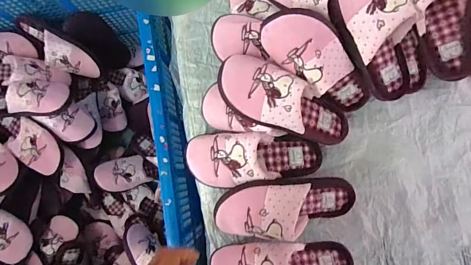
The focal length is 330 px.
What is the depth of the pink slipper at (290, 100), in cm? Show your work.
Edges: (219, 71), (347, 135)
Actual size parallel to the image plane ≈ 24.2 cm
Size in pixels = √((347 - 219)² + (135 - 71)²) = 143 px
Depth = focal length × actual size / size in pixels = 330 × 24.2 / 143 = 55.8 cm
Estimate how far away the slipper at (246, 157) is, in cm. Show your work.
Edges: (186, 159), (321, 159)
Actual size parallel to the image plane ≈ 24.6 cm
Size in pixels = 321 - 186 = 135 px
Depth = focal length × actual size / size in pixels = 330 × 24.6 / 135 = 60.1 cm
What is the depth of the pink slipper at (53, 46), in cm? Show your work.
Edges: (16, 22), (100, 74)
Actual size parallel to the image plane ≈ 27.7 cm
Size in pixels = √((100 - 16)² + (74 - 22)²) = 99 px
Depth = focal length × actual size / size in pixels = 330 × 27.7 / 99 = 92.3 cm
